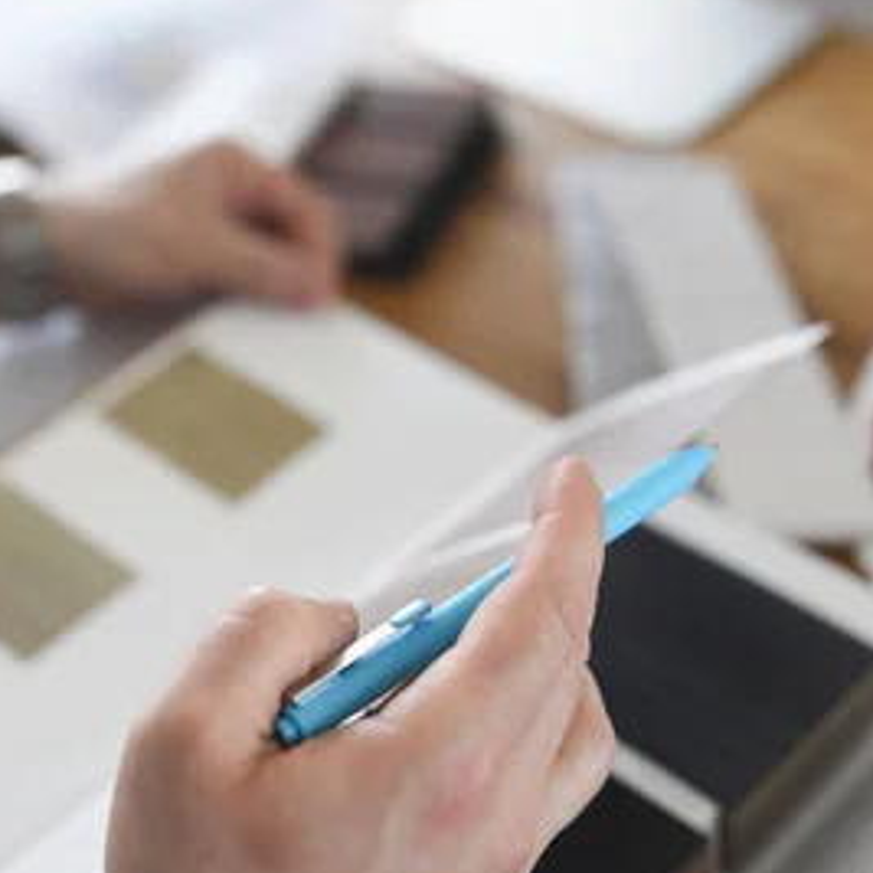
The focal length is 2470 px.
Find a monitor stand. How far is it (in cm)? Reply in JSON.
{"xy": [613, 34], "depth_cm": 108.1}
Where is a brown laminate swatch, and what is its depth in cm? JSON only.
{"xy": [214, 423], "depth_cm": 86.4}
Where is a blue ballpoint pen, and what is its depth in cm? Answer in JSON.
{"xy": [456, 613], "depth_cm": 65.0}
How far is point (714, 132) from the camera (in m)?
1.022
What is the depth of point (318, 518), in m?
0.829
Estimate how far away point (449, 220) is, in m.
0.994
